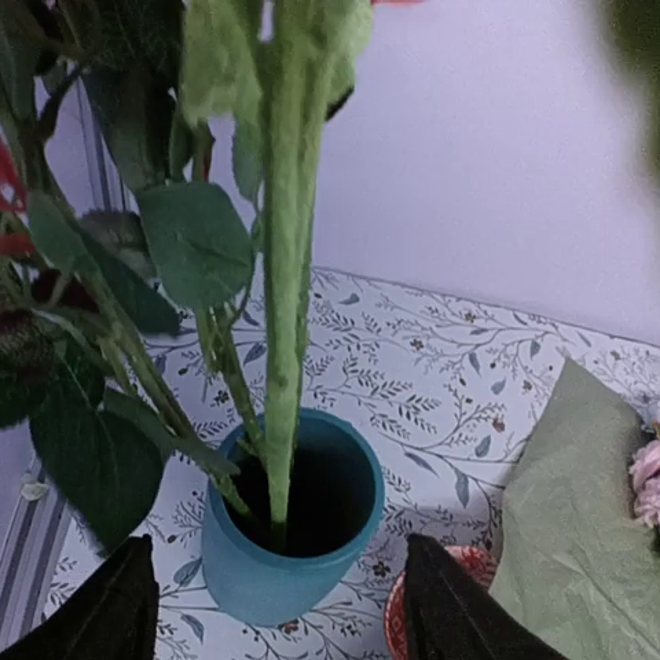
For the fingertips to be even with the vase at <263, 587>, the arm must advance 5.7 centimeters.
To aim the arm at the vase at <263, 587>, jog it 0.8 centimeters left and 10.1 centimeters down.
The Euclidean distance from the gripper fingertips to the small red patterned dish at <480, 564> is 29.7 centimeters.
